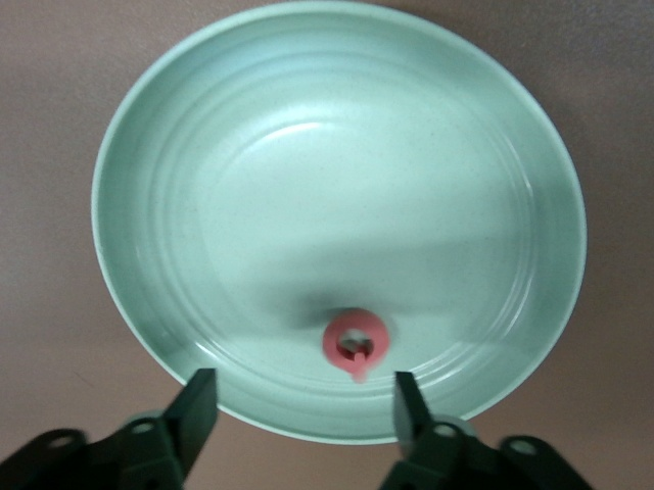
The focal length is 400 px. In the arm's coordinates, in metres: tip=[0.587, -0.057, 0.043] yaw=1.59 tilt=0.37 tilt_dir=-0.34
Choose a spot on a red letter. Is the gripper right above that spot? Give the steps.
Red letter: pixel (356, 343)
Going straight down, the gripper lands at: (320, 338)
Gap right in the image ≈ 0.018 m
Gap up in the image ≈ -0.002 m
Image right, in the arm's axes = (cos(yaw), sin(yaw)) = (cos(1.59), sin(1.59)) = (-0.019, 1.000)
Image up, in the arm's axes = (-sin(yaw), cos(yaw)) = (-1.000, -0.019)
Move = gap right × image right + gap up × image up = 0.018 × (-0.019, 1.000) + (-0.002) × (-1.000, -0.019) = (0.002, 0.018) m
Target = tip + move = (0.587, -0.057) + (0.002, 0.018) = (0.589, -0.039) m
Length of the move = √(0.002² + 0.018²) = 0.018 m
Lined up (within 0.02 m)? 0.018 < 0.02, so yes
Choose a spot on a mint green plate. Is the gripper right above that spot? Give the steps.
Mint green plate: pixel (184, 134)
Going straight down, the gripper lands at: (320, 338)
Gap right in the image ≈ -0.052 m
Gap up in the image ≈ 0.102 m
Image right, in the arm's axes = (cos(yaw), sin(yaw)) = (cos(1.59), sin(1.59)) = (-0.019, 1.000)
Image up, in the arm's axes = (-sin(yaw), cos(yaw)) = (-1.000, -0.019)
Move = gap right × image right + gap up × image up = -0.052 × (-0.019, 1.000) + 0.102 × (-1.000, -0.019) = (-0.101, -0.054) m
Target = tip + move = (0.587, -0.057) + (-0.101, -0.054) = (0.486, -0.111) m
Length of the move = √((-0.101)² + (-0.054)²) = 0.115 m
Lined up (within 0.02 m)? 0.115 ≥ 0.02, so no
